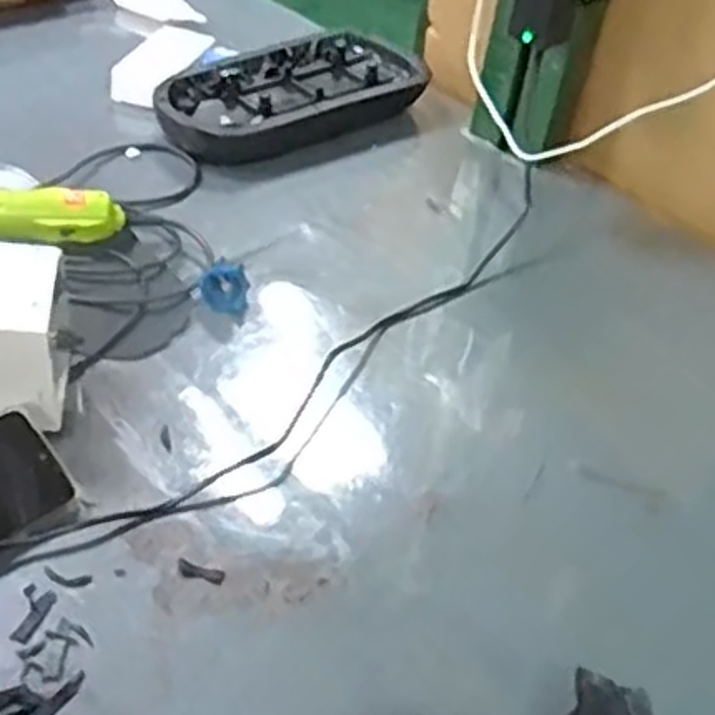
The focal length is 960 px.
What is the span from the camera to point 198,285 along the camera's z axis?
790 millimetres

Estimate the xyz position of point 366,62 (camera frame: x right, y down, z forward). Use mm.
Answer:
(7, -317, 1069)

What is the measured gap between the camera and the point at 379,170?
1.019m

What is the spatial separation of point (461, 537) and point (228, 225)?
40.8cm

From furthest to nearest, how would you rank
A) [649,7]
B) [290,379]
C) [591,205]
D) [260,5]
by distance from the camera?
[260,5]
[591,205]
[649,7]
[290,379]

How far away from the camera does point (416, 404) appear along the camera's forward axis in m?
0.707

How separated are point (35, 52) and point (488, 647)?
0.939m

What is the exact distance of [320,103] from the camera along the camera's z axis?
996 millimetres

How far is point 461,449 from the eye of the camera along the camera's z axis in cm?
67.8

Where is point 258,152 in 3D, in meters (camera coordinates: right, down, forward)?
(-0.099, -0.201, 0.961)

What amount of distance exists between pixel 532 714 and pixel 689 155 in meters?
0.604

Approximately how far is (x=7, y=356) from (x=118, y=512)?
125 millimetres

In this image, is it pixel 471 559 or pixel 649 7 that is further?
pixel 649 7

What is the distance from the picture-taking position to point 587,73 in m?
0.949

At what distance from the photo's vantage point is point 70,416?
0.675m

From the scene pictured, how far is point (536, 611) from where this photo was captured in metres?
0.577

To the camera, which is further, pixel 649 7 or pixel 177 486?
pixel 649 7

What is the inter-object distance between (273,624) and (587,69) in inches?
24.94

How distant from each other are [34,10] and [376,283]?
632 mm

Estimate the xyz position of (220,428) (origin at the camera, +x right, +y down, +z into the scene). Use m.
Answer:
(-0.098, 0.050, 0.677)

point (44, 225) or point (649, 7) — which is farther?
point (649, 7)

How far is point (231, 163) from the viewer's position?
0.958m

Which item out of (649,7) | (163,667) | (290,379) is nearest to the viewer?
(163,667)
